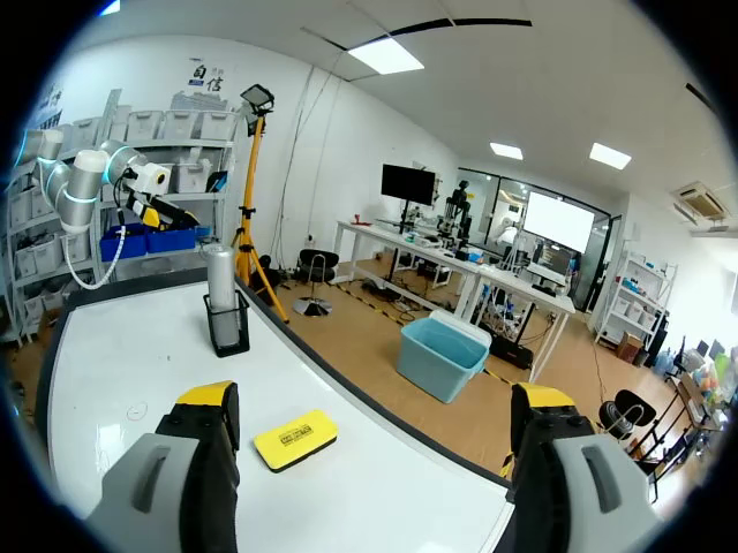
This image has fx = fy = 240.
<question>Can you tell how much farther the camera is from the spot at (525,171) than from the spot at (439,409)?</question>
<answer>Just about 9.9 ft.</answer>
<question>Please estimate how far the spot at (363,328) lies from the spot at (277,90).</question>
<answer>My estimate is 8.8 ft.</answer>
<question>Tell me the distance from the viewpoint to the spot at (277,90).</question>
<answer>It's 6.1 ft away.</answer>
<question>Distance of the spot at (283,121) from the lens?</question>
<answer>Looks like 6.9 ft.</answer>
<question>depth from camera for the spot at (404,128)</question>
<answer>I'd estimate 11.6 ft.</answer>
